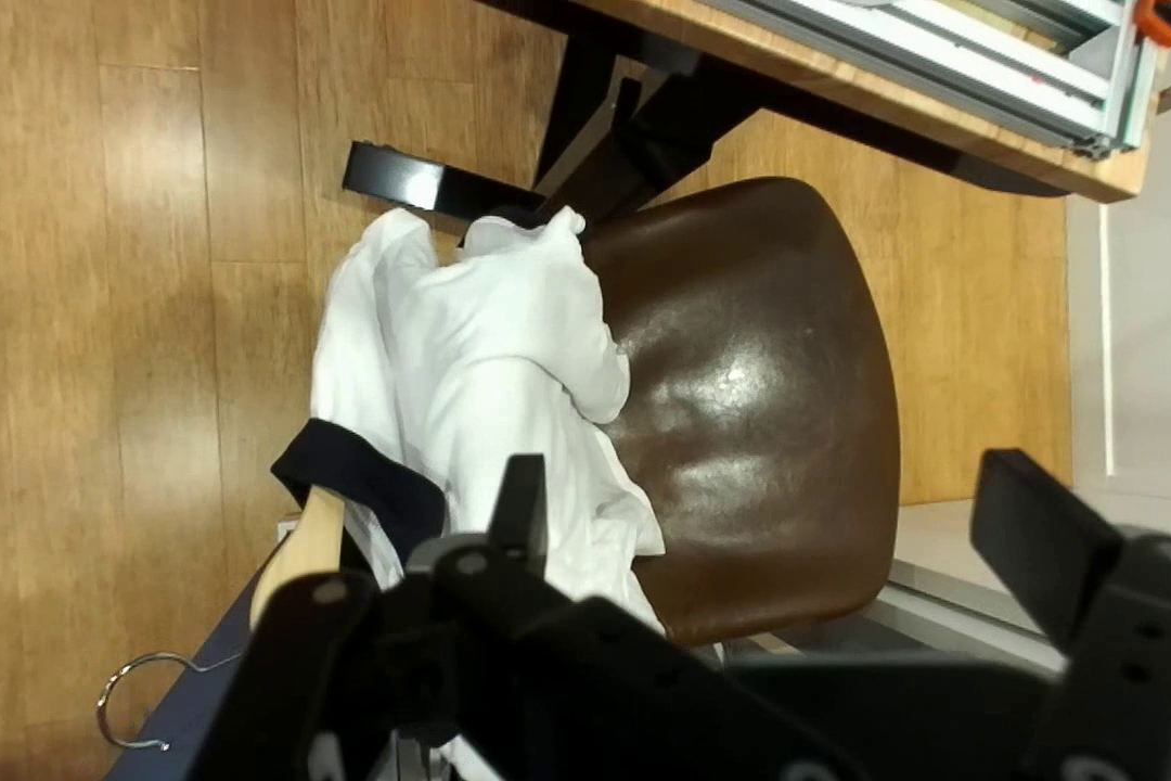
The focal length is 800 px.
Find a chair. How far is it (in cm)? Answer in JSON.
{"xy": [766, 402], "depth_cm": 97.3}
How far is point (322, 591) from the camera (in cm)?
10.9
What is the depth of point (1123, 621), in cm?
9.2
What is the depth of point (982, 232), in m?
1.624
